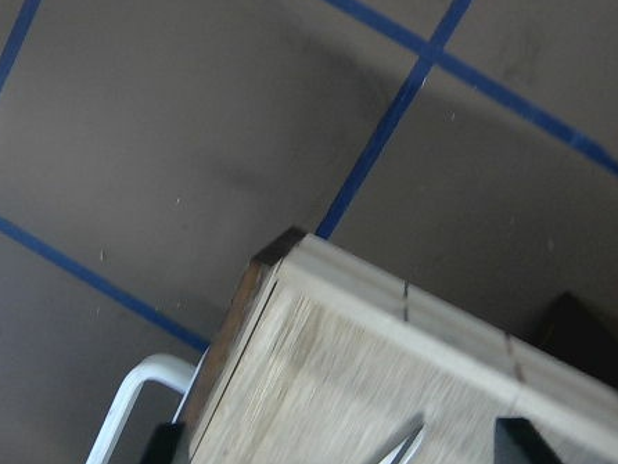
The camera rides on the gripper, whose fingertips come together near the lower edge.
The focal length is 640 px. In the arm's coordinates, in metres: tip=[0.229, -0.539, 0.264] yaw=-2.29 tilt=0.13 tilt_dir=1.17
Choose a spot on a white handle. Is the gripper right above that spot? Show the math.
White handle: at (160, 369)
Going straight down, the gripper lands at: (353, 317)
Offset right in the picture ≈ -0.090 m
Offset up in the picture ≈ -0.032 m
Picture right, in the arm's axes = (cos(yaw), sin(yaw)) = (cos(-2.29), sin(-2.29)) = (-0.659, -0.752)
Picture up, in the arm's axes = (-sin(yaw), cos(yaw)) = (0.752, -0.659)
Move = offset right · picture right + offset up · picture up = -0.090 · (-0.659, -0.752) + (-0.032) · (0.752, -0.659) = (0.035, 0.089) m
New position = tip + move = (0.229, -0.539) + (0.035, 0.089) = (0.264, -0.450) m
Length of the move = √(0.035² + 0.089²) = 0.096 m
Lined up (within 0.02 m)? 0.096 ≥ 0.02, so no
